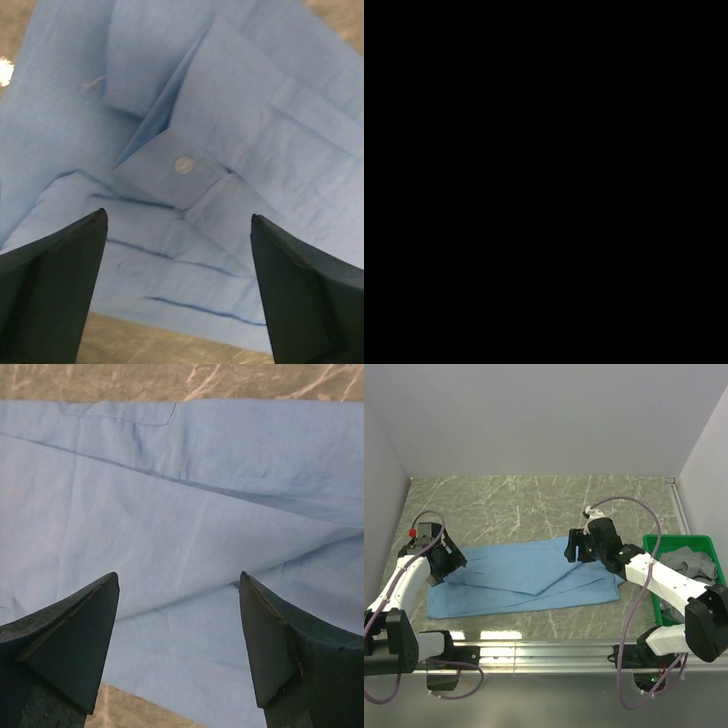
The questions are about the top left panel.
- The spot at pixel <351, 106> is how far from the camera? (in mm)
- About 201 millimetres
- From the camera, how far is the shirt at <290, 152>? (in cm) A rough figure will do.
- About 21 centimetres
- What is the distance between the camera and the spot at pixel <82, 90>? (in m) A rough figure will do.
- About 0.17 metres
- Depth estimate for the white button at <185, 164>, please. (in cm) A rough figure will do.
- About 20 centimetres
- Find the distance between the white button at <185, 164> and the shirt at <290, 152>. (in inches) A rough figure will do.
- About 3 inches
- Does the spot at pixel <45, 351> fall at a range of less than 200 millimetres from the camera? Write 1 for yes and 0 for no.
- 1
